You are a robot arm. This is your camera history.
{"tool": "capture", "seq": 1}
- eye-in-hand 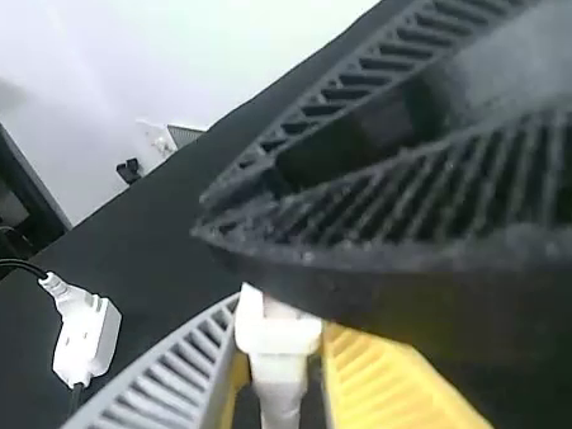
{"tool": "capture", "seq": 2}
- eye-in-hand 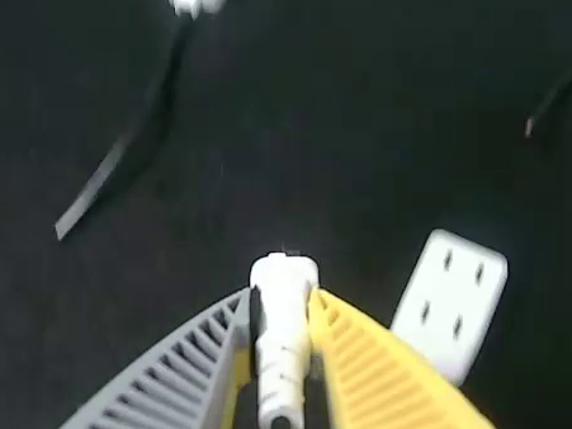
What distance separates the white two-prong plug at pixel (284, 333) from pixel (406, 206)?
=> approximately 132 millimeters
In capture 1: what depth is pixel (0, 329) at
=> approximately 440 millimeters
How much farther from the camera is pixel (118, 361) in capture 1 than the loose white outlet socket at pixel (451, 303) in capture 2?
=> 154 millimeters
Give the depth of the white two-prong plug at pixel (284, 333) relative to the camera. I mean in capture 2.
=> approximately 120 millimeters
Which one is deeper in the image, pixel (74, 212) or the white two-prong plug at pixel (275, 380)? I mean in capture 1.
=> pixel (74, 212)
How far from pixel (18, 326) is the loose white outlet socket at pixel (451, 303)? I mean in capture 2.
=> approximately 166 millimeters
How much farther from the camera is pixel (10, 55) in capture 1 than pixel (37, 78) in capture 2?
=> 1270 millimeters
